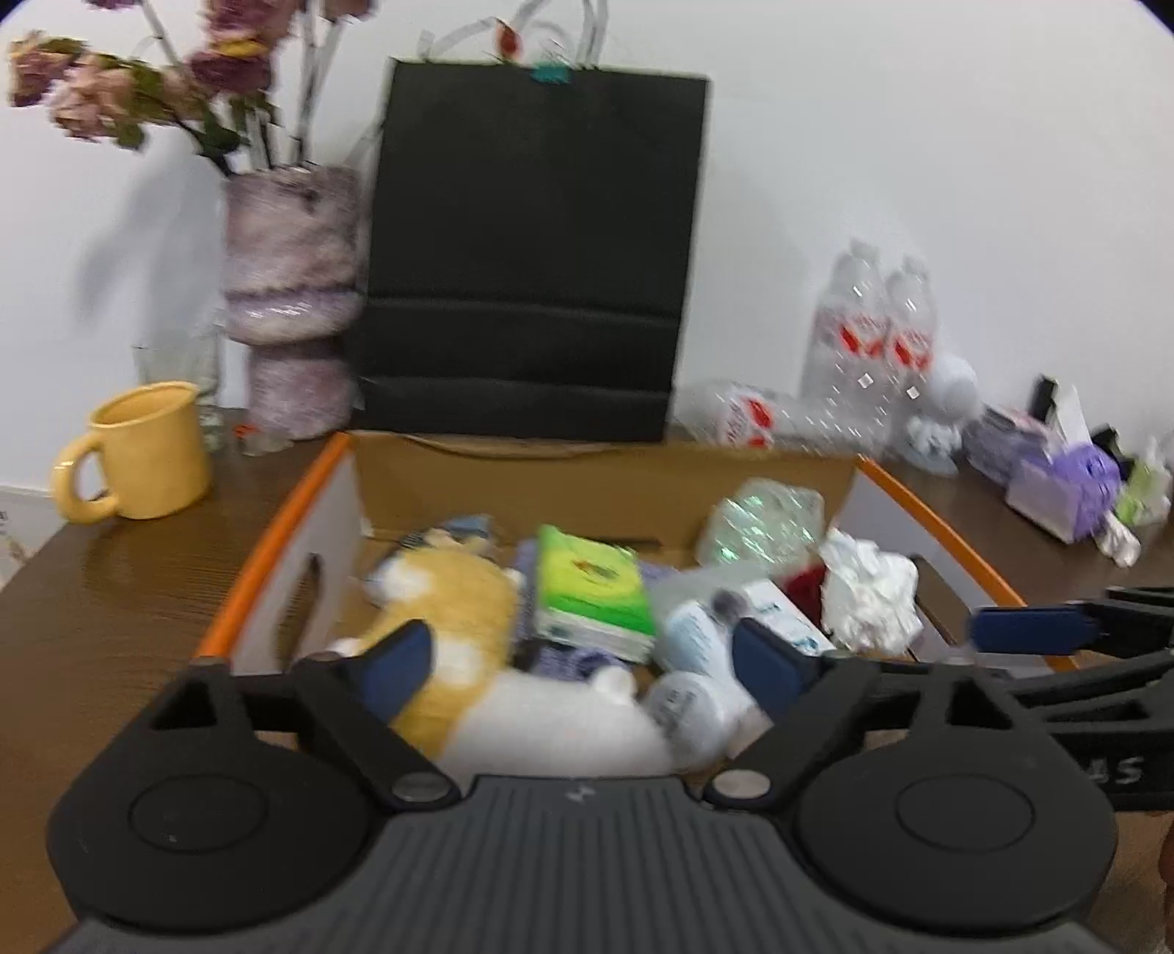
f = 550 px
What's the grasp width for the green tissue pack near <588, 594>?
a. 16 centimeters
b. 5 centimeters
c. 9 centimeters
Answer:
b. 5 centimeters
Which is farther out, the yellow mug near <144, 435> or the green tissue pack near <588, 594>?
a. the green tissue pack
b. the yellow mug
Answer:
b. the yellow mug
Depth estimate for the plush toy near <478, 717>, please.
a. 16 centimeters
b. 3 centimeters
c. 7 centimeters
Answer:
a. 16 centimeters
